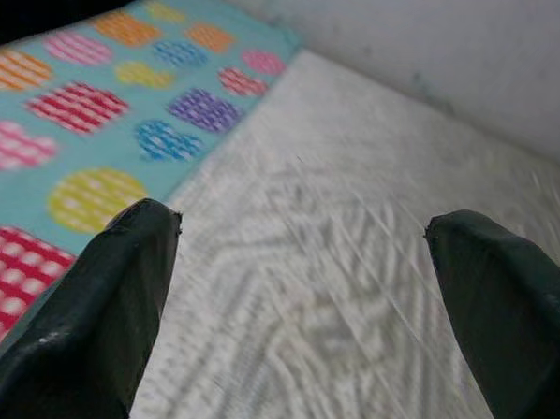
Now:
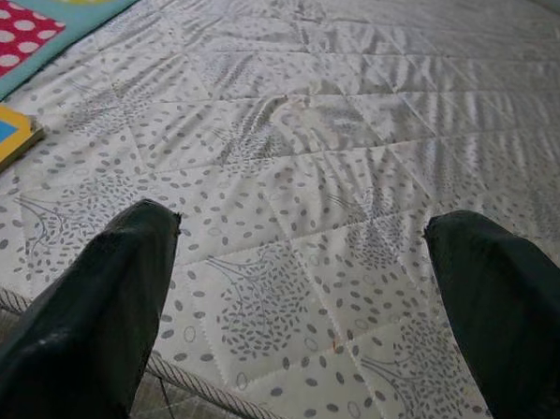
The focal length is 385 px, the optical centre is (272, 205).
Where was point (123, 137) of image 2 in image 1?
hidden
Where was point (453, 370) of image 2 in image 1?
out of view
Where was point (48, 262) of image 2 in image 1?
out of view
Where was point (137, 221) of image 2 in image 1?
on the gripper
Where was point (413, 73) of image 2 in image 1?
[402, 263]
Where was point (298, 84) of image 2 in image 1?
[294, 300]
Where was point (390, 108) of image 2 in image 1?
[380, 317]
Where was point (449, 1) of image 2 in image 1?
[436, 158]
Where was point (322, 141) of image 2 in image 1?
[315, 375]
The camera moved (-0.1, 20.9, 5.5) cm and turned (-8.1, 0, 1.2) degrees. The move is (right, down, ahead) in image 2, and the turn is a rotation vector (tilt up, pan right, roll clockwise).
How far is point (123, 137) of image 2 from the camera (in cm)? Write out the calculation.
In image 1: hidden, so can't triangulate
Depth ~ 35.7 cm
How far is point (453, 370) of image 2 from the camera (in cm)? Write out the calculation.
In image 1: out of view, so can't triangulate
Depth ~ 30.5 cm
